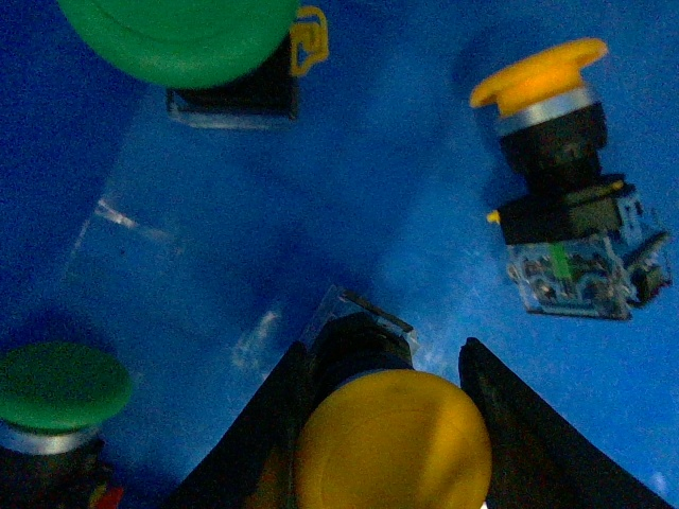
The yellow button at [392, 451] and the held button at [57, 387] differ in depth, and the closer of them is the yellow button.
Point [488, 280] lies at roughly 6 inches from the camera.
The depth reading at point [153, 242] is 5 inches.
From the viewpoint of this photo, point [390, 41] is 5 inches away.
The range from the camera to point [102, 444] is 5 inches.
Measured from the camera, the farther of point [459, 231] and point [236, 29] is point [459, 231].
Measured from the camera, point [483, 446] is 3 inches away.
